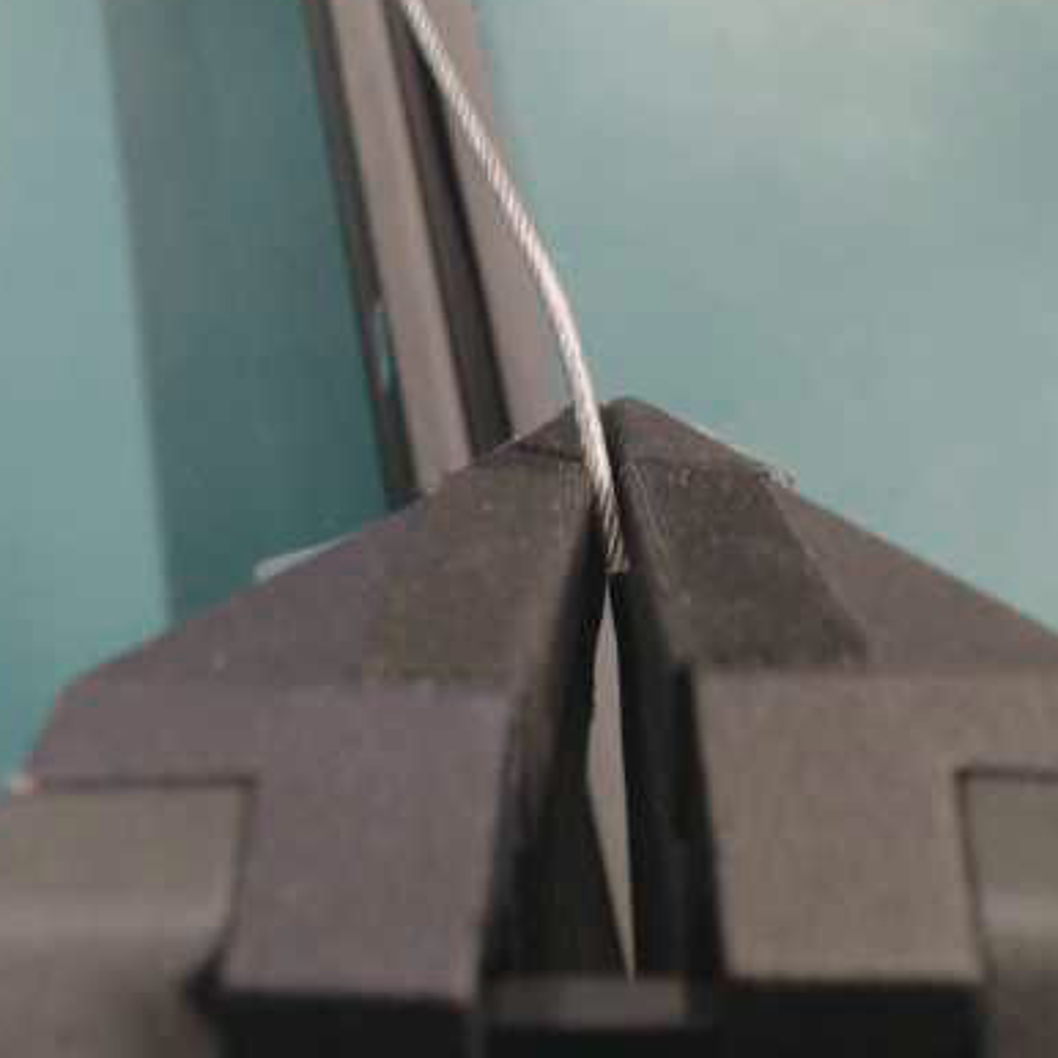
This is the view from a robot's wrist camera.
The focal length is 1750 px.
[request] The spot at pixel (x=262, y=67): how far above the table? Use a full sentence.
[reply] Relative to the table, the height of the spot at pixel (x=262, y=67) is 0.0 centimeters.
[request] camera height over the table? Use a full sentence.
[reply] The lens's height over the table is 21.8 centimeters.
